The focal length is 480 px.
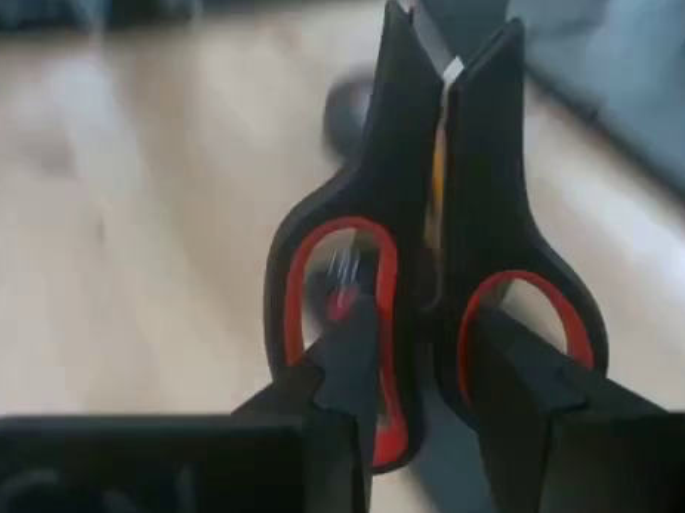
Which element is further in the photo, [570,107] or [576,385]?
[570,107]

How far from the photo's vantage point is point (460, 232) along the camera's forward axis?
100mm

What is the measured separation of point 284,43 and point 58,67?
23.4cm

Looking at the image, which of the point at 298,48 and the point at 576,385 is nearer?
the point at 576,385

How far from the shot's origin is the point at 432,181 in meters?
0.100

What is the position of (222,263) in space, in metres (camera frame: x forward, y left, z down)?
(0.358, 0.087, 0.005)

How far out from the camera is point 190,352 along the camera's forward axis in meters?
0.310

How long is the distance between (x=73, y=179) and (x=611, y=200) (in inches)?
18.70

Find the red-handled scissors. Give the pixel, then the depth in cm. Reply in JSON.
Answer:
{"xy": [417, 269], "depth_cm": 10.3}

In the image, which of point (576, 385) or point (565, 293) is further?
point (565, 293)

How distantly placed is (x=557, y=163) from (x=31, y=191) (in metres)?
0.466

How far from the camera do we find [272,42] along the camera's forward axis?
1.839 ft

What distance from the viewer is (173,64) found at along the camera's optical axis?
51.1cm

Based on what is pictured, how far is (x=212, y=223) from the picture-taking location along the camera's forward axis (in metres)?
0.382

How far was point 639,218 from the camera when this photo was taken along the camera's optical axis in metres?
0.430

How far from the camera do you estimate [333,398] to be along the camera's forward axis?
2.50 inches

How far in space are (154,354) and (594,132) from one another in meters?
0.478

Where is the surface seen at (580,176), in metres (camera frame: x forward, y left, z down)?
(0.458, -0.235, -0.079)
